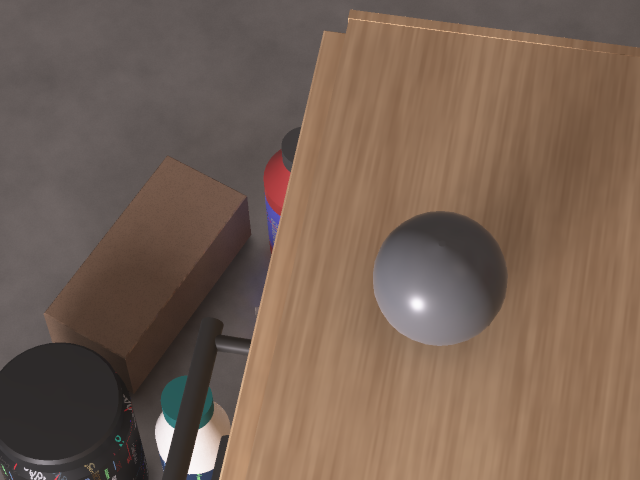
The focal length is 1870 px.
the box seen at (151, 270) range from camera ... 122.7 centimetres.
the ball seen at (440, 278) distance to camera ... 76.0 centimetres.
camera-to-surface at (374, 300) distance ... 81.7 centimetres.
the jar seen at (67, 418) depth ... 109.4 centimetres.
the surface at (75, 353) depth estimate ... 111.6 centimetres.
farther from viewpoint the surface at (557, 231) vs the surface at (168, 327) ... The surface at (168, 327).
